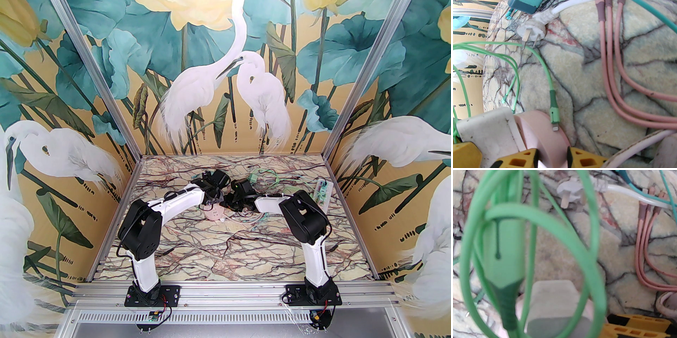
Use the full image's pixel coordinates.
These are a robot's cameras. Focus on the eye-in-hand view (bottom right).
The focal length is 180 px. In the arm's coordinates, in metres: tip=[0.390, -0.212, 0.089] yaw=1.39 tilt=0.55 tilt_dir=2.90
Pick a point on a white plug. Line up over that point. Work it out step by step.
White plug: at (553, 307)
Where the gripper would land: (551, 337)
Gap right in the image ≈ 0.002 m
Gap up in the image ≈ 0.020 m
Image right, in the arm's axes = (cos(yaw), sin(yaw)) = (cos(1.39), sin(1.39)) = (0.180, 0.984)
Image up, in the arm's axes = (-sin(yaw), cos(yaw)) = (-0.984, 0.180)
Move = gap right × image right + gap up × image up = 0.002 × (0.180, 0.984) + 0.020 × (-0.984, 0.180) = (-0.019, 0.006) m
Goal = tip + move = (0.390, -0.212) + (-0.019, 0.006) = (0.371, -0.206) m
Distance to move = √((-0.019)² + 0.006²) = 0.01992 m
Lined up before moving (within 0.02 m)? 0.01992 < 0.02, so yes
